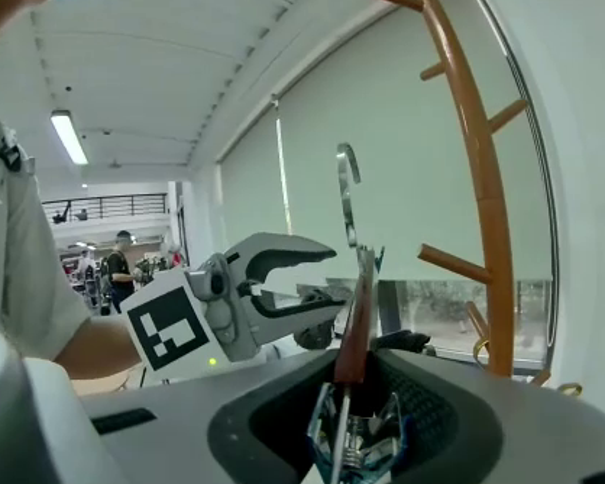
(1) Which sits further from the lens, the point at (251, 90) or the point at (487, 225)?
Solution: The point at (251, 90).
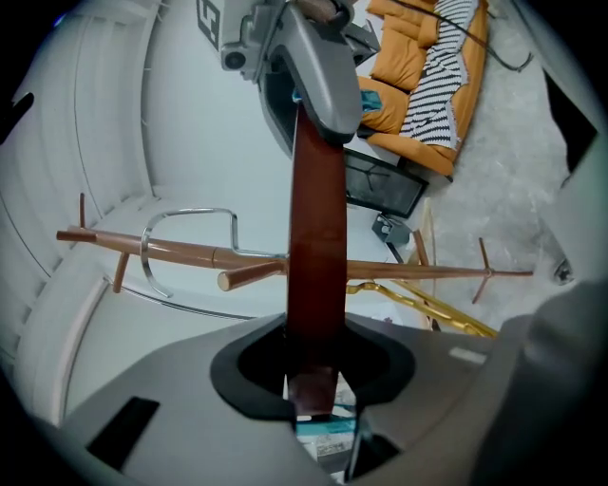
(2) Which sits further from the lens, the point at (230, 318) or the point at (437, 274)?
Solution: The point at (230, 318).
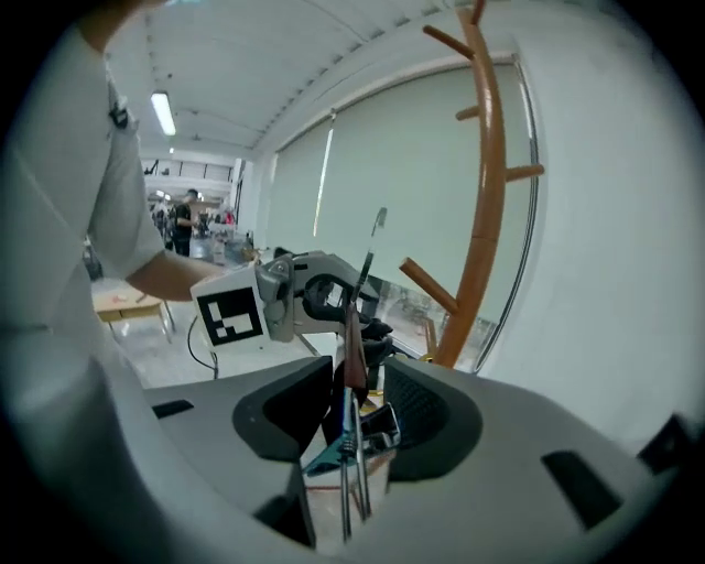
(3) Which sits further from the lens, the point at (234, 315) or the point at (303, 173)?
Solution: The point at (303, 173).
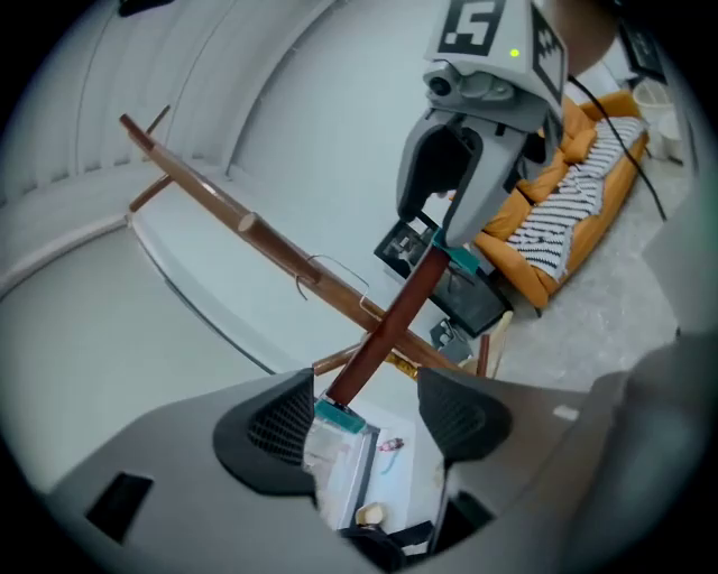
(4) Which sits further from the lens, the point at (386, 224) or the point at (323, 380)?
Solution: The point at (386, 224).
